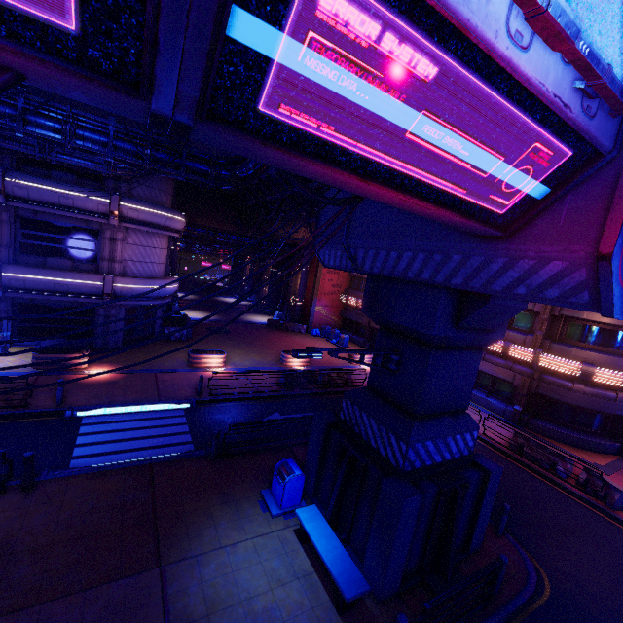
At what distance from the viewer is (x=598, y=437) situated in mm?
17266

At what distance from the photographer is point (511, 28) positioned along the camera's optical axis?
2607 millimetres

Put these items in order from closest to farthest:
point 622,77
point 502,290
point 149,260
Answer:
point 622,77 < point 502,290 < point 149,260

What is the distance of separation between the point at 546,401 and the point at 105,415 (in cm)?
2327

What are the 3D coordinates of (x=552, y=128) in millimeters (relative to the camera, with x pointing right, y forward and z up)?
(2693, 3482, 2040)

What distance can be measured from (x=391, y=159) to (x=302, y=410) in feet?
48.7

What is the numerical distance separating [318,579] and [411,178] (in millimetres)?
8970

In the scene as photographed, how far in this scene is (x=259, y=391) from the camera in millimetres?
17141

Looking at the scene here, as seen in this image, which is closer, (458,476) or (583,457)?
(458,476)

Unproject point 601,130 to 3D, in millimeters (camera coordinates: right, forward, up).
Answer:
(3394, 3650, 2116)

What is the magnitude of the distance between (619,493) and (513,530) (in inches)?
216

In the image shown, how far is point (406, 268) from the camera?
7398 mm

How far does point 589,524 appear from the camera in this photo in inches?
452

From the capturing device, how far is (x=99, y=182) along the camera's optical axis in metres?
18.0

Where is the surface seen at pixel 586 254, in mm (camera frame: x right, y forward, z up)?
(3645, 4129, 755)

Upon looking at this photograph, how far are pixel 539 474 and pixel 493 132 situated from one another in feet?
54.2

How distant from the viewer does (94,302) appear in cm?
1841

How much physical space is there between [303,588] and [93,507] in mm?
5897

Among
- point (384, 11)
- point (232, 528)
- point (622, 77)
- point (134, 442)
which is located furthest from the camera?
point (134, 442)

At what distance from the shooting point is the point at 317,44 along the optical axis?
235 centimetres

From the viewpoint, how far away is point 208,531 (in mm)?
8266

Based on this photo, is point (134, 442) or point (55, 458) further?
point (134, 442)

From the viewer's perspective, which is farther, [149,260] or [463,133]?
[149,260]
